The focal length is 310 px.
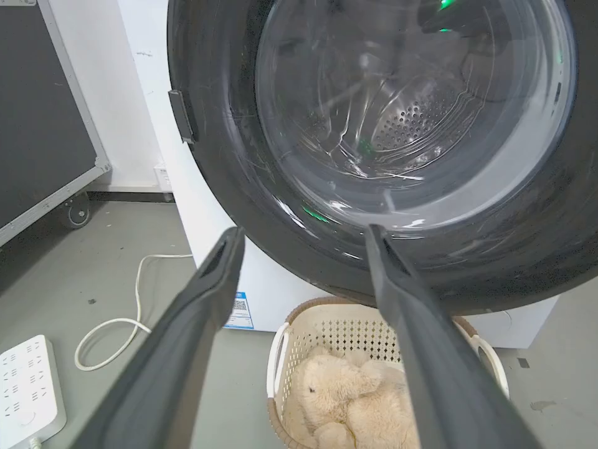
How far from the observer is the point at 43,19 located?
0.847m

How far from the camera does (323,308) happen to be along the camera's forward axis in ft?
1.696

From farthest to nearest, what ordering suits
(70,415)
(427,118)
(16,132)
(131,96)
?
(131,96)
(16,132)
(70,415)
(427,118)

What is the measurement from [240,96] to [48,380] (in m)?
0.647

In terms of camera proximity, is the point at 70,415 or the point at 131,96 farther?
the point at 131,96

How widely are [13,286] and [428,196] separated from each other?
1.114 m

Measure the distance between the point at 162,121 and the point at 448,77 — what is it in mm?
362

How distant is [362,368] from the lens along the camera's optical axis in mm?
418

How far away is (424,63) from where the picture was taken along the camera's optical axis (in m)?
0.349

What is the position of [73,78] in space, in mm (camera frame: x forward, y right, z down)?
(957, -713, -460)

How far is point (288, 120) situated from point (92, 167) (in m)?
0.979

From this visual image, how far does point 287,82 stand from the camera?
0.371 m

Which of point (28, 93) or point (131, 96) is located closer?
point (28, 93)

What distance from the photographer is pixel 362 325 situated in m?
0.531

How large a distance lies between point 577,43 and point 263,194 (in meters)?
0.368

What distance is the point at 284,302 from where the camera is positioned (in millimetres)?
561

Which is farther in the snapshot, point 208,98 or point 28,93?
point 28,93

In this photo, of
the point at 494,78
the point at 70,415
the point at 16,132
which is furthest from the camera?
the point at 16,132

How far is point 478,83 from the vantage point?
34.5 centimetres

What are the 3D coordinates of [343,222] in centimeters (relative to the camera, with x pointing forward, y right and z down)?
(42.7, 6.2, -0.2)

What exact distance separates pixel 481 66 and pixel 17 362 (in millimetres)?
962

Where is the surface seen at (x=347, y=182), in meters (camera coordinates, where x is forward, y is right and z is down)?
(0.441, 0.070, -0.061)

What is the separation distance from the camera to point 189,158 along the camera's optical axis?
1.373ft
